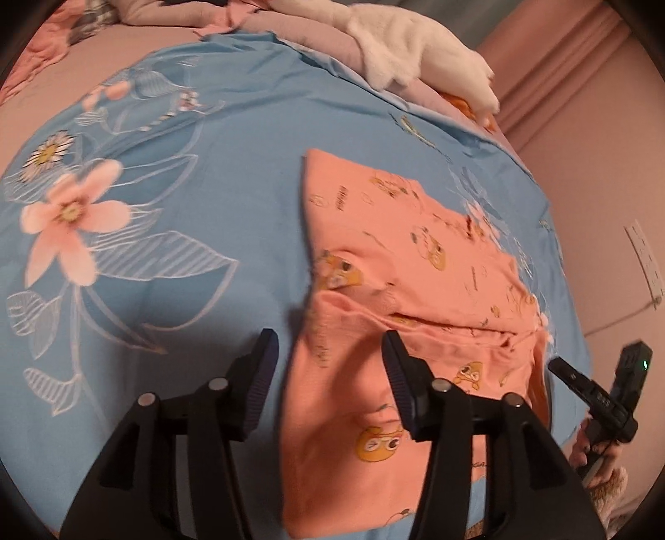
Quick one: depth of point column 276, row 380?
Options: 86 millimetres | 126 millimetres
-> 126 millimetres
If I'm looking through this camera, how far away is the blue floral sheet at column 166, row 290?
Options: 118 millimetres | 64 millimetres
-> 118 millimetres
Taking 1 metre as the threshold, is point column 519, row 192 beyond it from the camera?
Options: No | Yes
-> No
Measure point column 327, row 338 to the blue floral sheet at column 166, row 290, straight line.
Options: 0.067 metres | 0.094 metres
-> 0.094 metres
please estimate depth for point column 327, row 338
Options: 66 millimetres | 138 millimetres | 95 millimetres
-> 138 millimetres
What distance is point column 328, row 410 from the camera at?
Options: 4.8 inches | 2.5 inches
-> 4.8 inches
